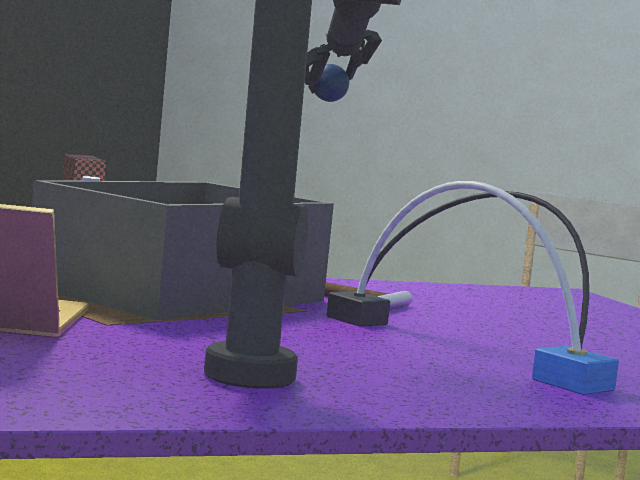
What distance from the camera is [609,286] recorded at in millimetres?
5123

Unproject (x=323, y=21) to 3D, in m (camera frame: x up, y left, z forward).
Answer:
(1.012, -0.016, 5.791)

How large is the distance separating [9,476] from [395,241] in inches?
69.02

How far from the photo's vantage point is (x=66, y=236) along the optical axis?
6.401 ft

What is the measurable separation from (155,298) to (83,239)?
17.7cm

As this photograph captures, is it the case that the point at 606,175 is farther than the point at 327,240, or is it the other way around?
the point at 606,175

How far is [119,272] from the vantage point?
188.0 cm

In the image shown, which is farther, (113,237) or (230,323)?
(113,237)

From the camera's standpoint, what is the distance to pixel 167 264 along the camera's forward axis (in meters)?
1.833

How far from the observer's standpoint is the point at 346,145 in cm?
575.6

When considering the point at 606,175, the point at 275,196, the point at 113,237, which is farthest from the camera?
the point at 606,175

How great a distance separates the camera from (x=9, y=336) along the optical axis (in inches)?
64.32

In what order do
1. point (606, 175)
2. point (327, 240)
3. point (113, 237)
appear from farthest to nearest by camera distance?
point (606, 175) → point (327, 240) → point (113, 237)

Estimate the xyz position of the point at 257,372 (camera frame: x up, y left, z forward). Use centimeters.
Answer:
(-15.7, 7.4, 148.1)

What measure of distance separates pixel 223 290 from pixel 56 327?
0.363 m

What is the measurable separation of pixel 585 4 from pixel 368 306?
137.36 inches

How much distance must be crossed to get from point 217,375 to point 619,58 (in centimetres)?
390.8

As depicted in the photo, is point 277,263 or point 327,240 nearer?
point 277,263

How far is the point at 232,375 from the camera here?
1484 mm

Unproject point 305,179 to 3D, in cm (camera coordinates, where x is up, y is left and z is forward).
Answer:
(28.5, 6.8, 588.3)

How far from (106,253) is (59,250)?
10.8cm

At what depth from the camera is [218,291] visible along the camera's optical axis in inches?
76.02

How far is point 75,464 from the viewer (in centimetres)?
347.1
